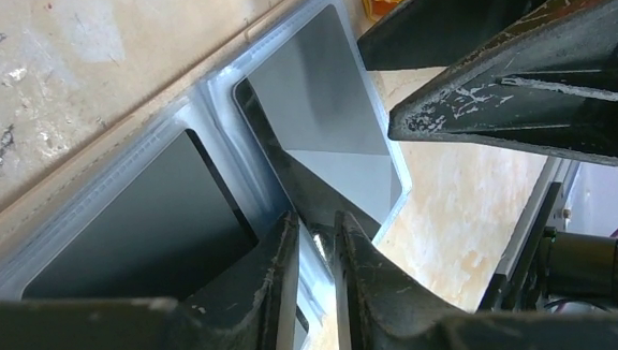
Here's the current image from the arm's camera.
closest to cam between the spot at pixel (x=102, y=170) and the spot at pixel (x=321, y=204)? The spot at pixel (x=102, y=170).
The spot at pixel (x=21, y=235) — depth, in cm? 9.2 cm.
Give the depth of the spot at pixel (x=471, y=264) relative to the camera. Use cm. 30.8 cm.
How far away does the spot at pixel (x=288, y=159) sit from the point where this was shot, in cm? 14.2 cm.
